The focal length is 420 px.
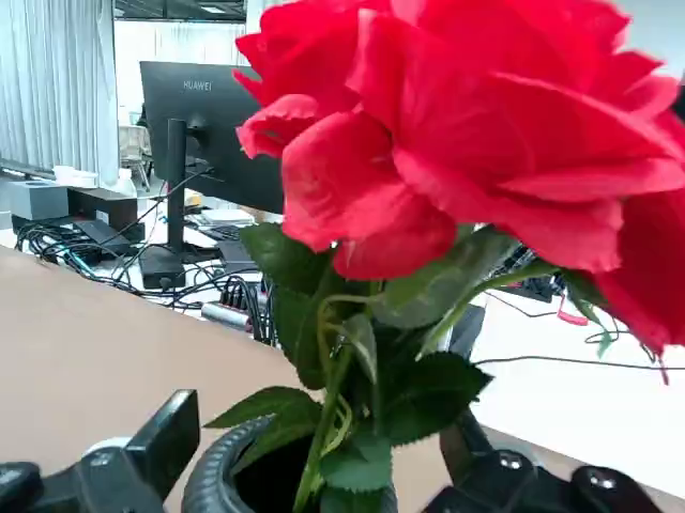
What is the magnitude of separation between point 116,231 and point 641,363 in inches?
45.44

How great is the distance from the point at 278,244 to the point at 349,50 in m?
0.064

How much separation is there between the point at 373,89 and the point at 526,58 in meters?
0.034

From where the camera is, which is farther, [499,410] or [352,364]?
[499,410]

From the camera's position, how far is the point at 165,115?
3.546 ft

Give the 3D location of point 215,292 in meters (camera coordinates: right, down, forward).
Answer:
(-0.263, 0.061, 0.849)

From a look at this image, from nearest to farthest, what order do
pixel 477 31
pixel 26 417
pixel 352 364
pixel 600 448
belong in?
1. pixel 477 31
2. pixel 352 364
3. pixel 26 417
4. pixel 600 448

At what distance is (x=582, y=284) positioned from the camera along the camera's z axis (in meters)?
0.112

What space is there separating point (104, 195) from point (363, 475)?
3.735ft

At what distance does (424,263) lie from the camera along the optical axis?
0.332 feet

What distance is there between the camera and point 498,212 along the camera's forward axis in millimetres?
90

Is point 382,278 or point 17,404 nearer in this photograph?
point 382,278

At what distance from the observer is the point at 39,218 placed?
1.027 meters

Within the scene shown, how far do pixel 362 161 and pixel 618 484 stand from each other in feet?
0.295

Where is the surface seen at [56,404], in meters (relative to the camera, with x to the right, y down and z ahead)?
(-0.334, 0.165, 0.477)

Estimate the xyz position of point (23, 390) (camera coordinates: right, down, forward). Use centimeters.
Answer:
(-38.5, 15.4, 49.3)

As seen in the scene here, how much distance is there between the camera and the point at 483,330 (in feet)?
2.729

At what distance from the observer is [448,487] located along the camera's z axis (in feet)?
0.260

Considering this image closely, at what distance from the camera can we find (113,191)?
1.109 m

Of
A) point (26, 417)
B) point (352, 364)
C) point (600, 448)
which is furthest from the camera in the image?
point (600, 448)

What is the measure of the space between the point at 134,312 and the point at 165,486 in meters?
0.677

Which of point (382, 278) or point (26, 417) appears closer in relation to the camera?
point (382, 278)

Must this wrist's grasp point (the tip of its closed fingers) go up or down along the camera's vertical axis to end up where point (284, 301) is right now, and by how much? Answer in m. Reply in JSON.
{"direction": "up", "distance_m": 0.037}

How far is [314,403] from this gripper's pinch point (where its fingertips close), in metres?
0.013

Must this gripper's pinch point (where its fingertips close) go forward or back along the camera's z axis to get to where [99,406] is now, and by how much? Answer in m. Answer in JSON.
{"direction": "forward", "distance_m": 0.327}

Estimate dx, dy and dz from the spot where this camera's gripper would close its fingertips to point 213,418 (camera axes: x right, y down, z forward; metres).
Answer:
(-0.146, 0.134, 0.331)

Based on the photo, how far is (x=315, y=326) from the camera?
0.141 m
